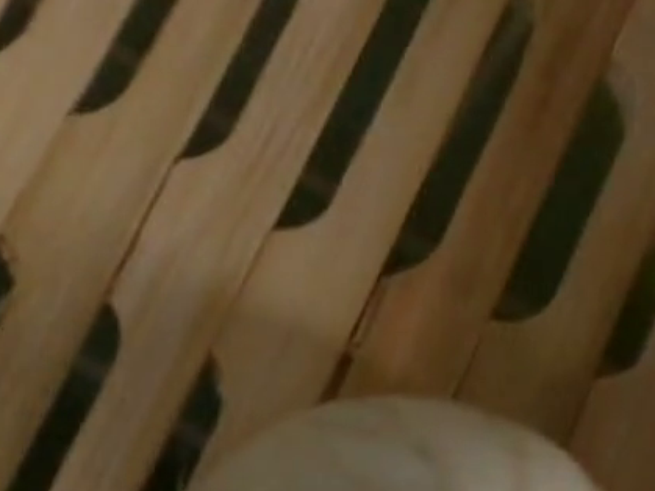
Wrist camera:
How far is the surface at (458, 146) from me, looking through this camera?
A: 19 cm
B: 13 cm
A
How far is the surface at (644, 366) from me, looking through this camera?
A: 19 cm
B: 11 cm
A
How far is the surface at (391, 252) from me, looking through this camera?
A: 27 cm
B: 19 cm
B
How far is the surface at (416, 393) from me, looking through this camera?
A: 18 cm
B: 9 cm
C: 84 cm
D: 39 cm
A
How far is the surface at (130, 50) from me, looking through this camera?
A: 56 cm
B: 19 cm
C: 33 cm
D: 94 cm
B
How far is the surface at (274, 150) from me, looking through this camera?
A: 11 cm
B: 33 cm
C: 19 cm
C
